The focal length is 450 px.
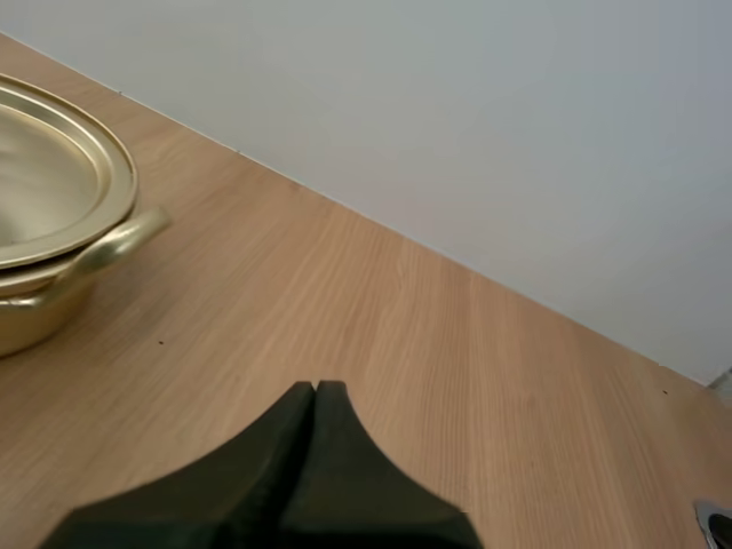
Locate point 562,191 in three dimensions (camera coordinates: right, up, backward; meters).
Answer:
(0.189, 0.086, -0.431)

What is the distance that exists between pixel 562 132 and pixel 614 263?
15.5cm

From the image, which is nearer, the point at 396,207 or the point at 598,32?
the point at 598,32

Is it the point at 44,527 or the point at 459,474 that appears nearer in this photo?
the point at 44,527

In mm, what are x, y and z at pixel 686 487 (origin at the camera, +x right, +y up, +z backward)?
(263, -173, -363)

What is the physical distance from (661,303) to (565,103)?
247 millimetres

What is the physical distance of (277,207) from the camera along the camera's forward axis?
16.87 inches

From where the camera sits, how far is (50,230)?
0.658 feet

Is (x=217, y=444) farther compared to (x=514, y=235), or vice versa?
(x=514, y=235)

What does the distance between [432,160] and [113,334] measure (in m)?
0.319

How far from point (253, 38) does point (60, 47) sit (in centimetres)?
21.9

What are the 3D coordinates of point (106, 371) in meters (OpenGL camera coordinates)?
(-0.140, -0.049, -0.234)

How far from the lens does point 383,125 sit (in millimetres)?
432

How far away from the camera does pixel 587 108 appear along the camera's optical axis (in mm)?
387

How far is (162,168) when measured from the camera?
1.310 feet

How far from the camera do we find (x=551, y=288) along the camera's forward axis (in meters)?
0.492

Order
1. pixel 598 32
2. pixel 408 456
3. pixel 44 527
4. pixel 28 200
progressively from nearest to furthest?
pixel 44 527, pixel 28 200, pixel 408 456, pixel 598 32

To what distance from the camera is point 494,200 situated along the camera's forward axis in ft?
1.477

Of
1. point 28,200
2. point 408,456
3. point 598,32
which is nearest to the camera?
point 28,200

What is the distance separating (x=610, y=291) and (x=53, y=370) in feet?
1.626

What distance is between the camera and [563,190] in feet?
1.410

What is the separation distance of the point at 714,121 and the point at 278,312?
0.398m

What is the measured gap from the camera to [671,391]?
1.566 feet
